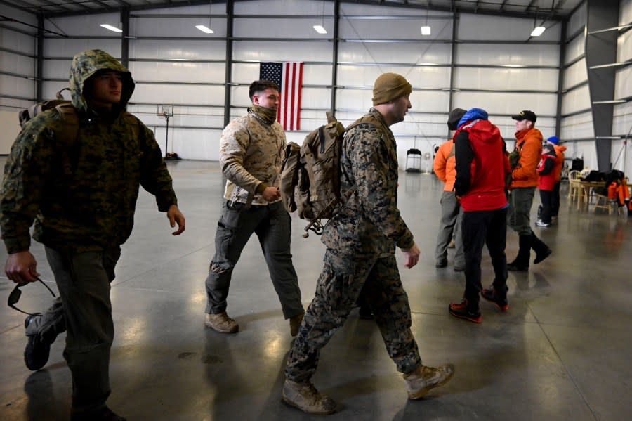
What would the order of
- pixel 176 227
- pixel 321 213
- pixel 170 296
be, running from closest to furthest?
pixel 321 213, pixel 170 296, pixel 176 227

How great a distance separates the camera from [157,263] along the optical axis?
5.60 m

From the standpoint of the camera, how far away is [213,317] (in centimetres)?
366

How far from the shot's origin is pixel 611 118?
17328 mm

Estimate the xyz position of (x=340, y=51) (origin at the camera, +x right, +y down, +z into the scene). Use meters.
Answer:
(1.20, -7.86, 25.38)

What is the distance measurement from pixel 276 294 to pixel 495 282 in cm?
189

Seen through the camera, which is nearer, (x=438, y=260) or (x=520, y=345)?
(x=520, y=345)

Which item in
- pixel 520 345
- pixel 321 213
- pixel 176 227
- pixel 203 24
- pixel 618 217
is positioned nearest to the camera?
pixel 321 213

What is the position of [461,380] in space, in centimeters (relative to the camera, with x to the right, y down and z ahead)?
(84, 98, 295)

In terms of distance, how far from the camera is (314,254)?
6402 millimetres

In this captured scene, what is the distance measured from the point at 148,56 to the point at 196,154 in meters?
5.81

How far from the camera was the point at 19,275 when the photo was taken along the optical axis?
6.86 ft

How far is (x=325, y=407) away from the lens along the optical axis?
8.29 ft

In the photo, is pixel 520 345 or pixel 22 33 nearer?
pixel 520 345

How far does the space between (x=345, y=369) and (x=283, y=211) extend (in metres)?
1.19

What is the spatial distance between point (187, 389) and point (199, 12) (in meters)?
27.4

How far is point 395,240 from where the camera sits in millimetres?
2393

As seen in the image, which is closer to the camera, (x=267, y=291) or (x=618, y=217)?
(x=267, y=291)

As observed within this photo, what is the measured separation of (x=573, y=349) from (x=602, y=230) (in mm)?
6617

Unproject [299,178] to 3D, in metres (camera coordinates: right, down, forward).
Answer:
(-0.08, -0.16, 2.61)

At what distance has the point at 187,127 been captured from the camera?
90.3ft

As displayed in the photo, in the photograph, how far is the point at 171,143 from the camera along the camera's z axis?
91.9ft

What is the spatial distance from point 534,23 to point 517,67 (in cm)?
208
